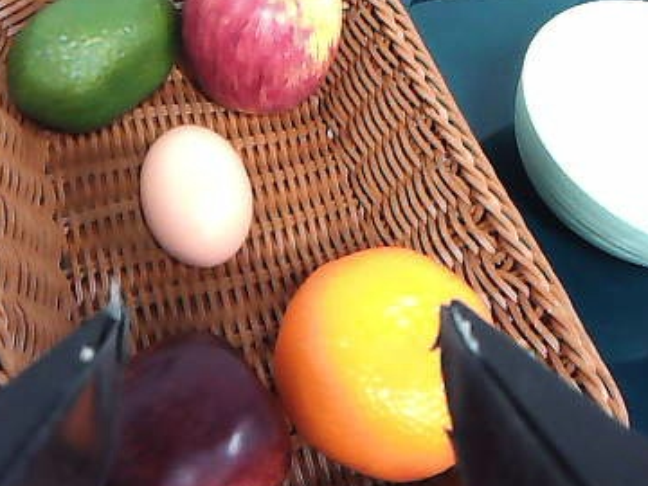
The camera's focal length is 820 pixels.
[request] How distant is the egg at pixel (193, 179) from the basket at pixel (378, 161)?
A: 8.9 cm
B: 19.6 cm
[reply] A
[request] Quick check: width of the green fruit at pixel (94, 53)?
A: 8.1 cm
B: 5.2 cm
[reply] B
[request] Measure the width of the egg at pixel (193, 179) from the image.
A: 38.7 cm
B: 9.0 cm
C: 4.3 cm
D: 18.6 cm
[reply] C
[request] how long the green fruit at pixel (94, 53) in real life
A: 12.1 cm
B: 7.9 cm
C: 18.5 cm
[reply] B
